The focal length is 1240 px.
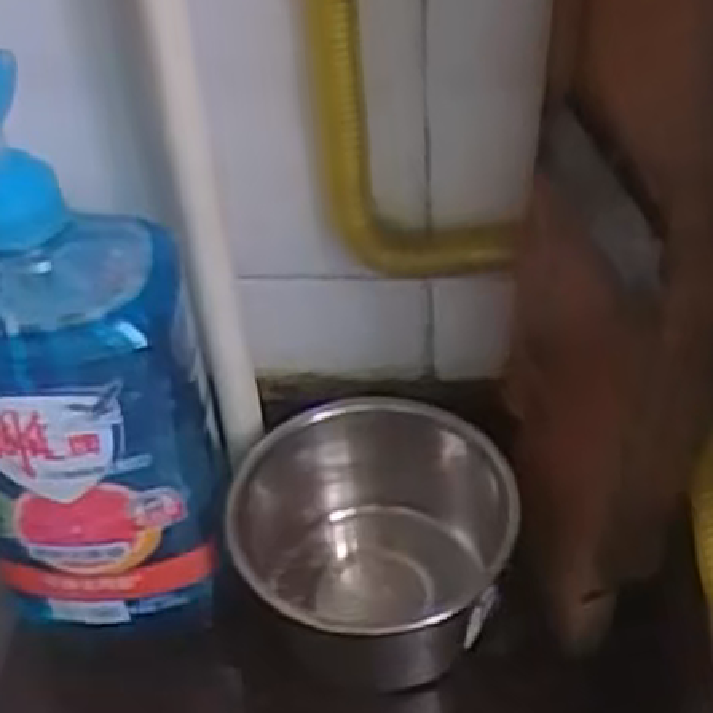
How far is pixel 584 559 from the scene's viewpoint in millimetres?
545

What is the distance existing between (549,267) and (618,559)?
0.13m

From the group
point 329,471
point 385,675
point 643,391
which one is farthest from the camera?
point 329,471

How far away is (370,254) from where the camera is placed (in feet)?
1.85

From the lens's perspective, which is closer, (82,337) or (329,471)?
(82,337)

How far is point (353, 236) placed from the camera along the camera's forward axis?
0.57 metres

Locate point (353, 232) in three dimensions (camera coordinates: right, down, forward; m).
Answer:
(-0.001, -0.056, 0.564)

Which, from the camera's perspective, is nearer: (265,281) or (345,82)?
(345,82)

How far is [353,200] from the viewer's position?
0.55m

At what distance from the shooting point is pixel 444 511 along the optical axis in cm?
64.0

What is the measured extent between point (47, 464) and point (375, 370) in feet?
0.63

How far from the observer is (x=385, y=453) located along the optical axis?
0.64m

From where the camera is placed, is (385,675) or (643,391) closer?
(643,391)

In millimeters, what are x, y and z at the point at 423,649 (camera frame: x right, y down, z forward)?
(31, 135, 567)

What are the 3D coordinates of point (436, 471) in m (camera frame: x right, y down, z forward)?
(0.041, 0.059, 0.638)

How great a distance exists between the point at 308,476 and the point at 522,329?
0.14 meters

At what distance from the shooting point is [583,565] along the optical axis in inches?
21.55

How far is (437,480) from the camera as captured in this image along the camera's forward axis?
639 mm

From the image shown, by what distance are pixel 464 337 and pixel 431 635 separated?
0.15 meters

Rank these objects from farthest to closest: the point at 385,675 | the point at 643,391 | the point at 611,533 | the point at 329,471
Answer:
the point at 329,471
the point at 385,675
the point at 611,533
the point at 643,391

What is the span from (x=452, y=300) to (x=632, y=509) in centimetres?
14.8

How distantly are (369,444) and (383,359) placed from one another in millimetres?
45

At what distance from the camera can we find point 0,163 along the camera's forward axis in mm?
447
